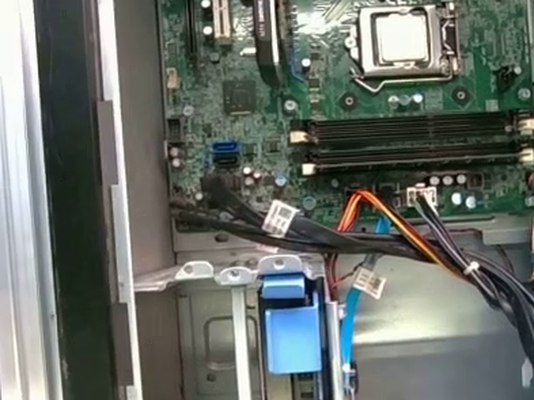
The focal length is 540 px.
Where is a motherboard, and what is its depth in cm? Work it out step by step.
Location: (347, 38)
Opposite edges: (163, 64), (530, 54)
Apparent size = √((530 − 163)² + (64 − 54)²) = 367 px
Real size ≈ 24.5 cm
Distance = focal length × real size / apparent size = 540 × 24.5 / 367 = 36.0 cm
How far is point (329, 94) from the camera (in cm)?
35.5
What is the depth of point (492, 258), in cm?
37.6
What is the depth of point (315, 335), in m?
0.218
